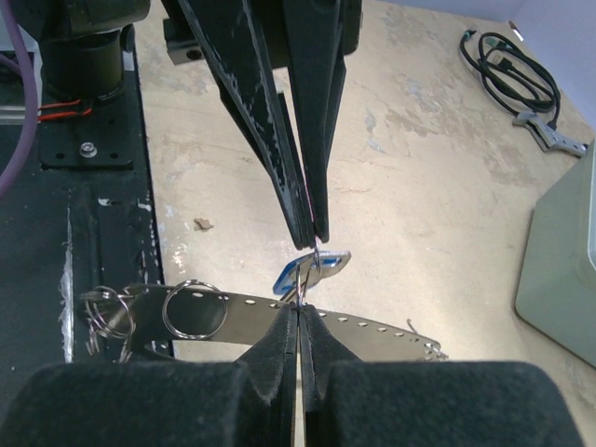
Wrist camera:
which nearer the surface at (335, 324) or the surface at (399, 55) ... The surface at (335, 324)
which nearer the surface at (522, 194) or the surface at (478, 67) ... The surface at (522, 194)
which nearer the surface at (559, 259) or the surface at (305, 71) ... The surface at (305, 71)
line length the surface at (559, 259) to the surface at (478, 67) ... 38.7 cm
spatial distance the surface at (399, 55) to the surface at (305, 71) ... 54.8 cm
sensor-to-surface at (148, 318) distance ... 16.5 cm
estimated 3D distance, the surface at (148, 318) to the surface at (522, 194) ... 49.5 cm
